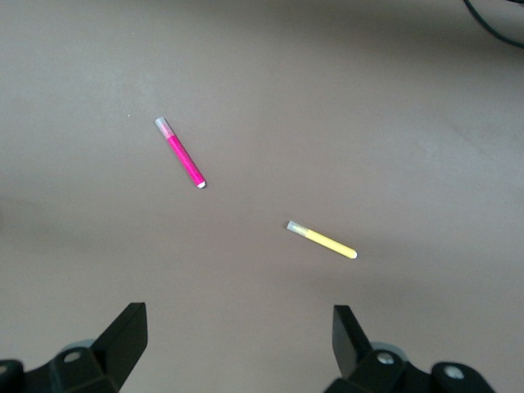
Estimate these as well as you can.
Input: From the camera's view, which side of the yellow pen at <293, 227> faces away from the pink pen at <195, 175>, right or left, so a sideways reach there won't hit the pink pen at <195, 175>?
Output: right
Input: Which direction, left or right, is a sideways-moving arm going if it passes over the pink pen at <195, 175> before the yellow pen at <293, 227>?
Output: right
